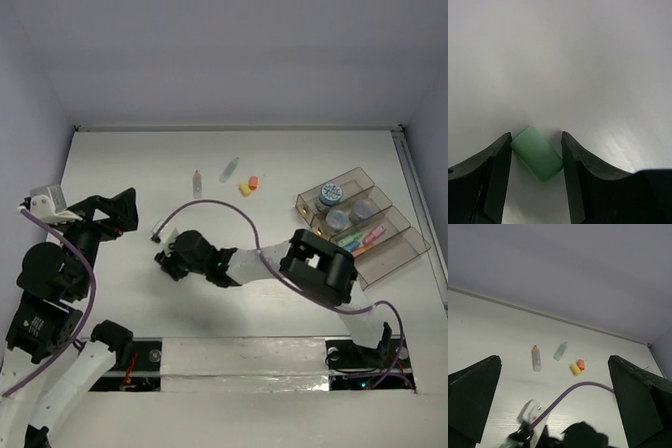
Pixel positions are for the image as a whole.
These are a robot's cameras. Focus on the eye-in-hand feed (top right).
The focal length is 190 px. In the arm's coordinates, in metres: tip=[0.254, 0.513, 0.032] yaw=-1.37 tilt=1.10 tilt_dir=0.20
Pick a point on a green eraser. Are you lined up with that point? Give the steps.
Green eraser: pixel (536, 154)
Where the gripper would land if lowered straight down: (537, 137)
Error right in the image ≈ 0.000 m
Error up in the image ≈ -0.013 m
Image right, in the arm's axes = (cos(yaw), sin(yaw)) = (cos(-1.37), sin(-1.37)) = (0.199, -0.980)
Image up, in the arm's axes = (-sin(yaw), cos(yaw)) = (0.980, 0.199)
Move = error right × image right + error up × image up = 0.000 × (0.199, -0.980) + (-0.013) × (0.980, 0.199) = (-0.013, -0.003) m
New position = tip + move = (0.254, 0.513) + (-0.013, -0.003) = (0.241, 0.510) m
Length of the move = √((-0.013)² + (-0.003)²) = 0.013 m
Lined up (within 0.02 m)? 0.013 < 0.02, so yes
